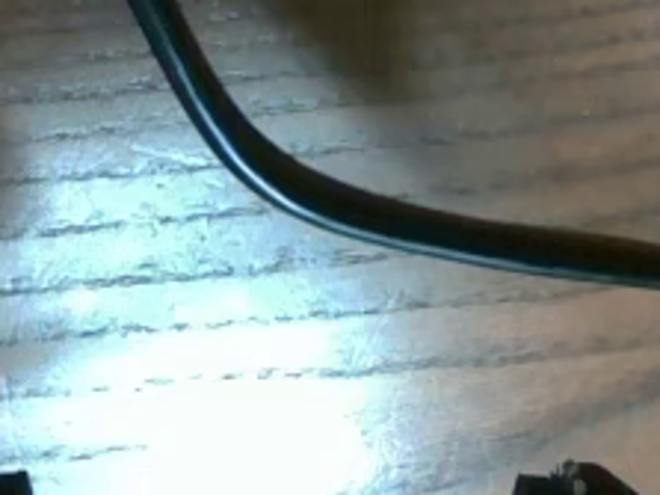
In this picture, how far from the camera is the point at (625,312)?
Somewhere near 14.9 centimeters.
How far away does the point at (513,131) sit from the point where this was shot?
Its depth is about 13.0 centimeters.
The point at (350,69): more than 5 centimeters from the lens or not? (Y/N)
Y
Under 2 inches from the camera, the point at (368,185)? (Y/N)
N
